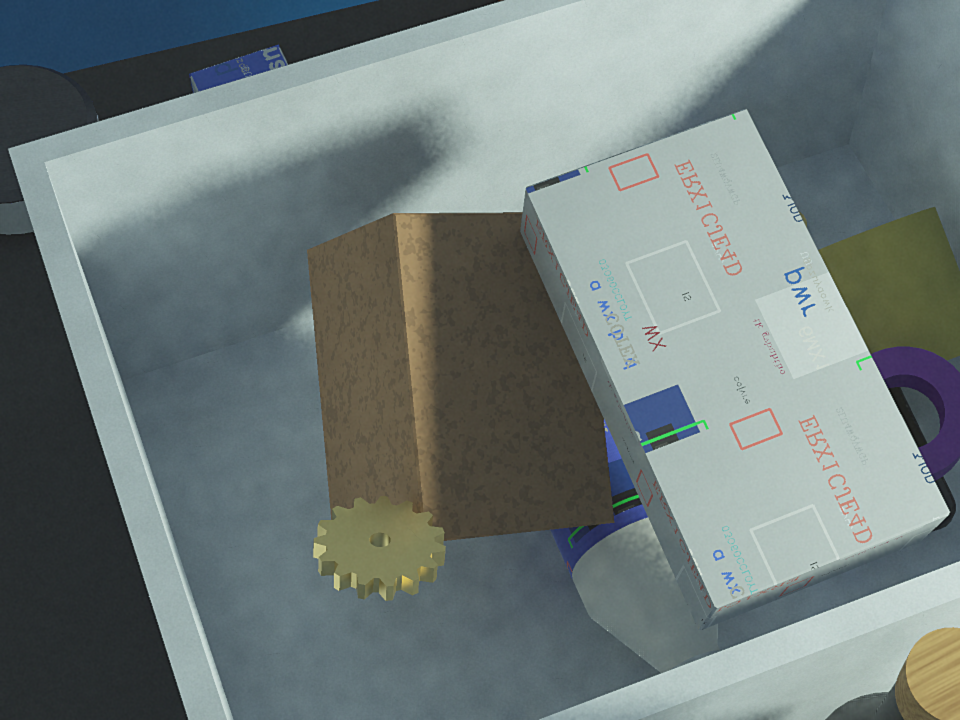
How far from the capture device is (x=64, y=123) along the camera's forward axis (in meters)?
0.879

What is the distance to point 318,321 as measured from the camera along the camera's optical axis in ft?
2.453

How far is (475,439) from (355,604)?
0.432 feet

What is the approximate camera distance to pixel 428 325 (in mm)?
684

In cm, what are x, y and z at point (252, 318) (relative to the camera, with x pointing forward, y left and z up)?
(83.9, 10.5, 1.9)

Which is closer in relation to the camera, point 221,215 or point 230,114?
point 230,114

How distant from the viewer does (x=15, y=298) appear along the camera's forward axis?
869 mm

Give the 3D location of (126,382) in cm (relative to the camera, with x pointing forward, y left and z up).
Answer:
(84.1, 16.4, -1.0)

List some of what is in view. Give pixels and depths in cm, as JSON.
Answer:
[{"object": "cylinder", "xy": [900, 284], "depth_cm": 76.9}]

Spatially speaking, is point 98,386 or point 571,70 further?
point 571,70

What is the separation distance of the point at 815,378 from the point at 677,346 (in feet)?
0.166

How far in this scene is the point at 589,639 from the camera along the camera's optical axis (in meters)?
0.773

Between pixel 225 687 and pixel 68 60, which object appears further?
pixel 68 60

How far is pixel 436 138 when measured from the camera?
0.778 metres

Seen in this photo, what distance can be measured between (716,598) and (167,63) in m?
0.469

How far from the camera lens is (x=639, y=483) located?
26.13 inches

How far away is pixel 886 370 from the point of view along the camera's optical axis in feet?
2.460

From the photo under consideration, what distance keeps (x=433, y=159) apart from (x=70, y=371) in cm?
20.3
